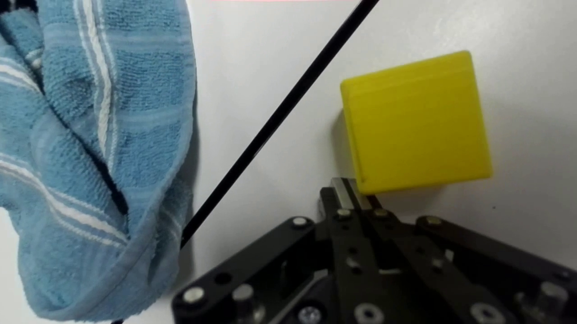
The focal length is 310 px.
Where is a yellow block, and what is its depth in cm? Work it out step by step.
Pixel: (419, 126)
Endpoints: (404, 65), (426, 186)
Size in the image = √((426 − 404)² + (186 − 65)²) = 123 px
Physical size ≈ 4.9 cm
Distance from the camera = focal length × physical size ÷ size in the image = 310 × 4.9 ÷ 123 = 12.3 cm
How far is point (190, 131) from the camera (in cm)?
18.4
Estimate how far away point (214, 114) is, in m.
0.201
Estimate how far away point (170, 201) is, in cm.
18.0
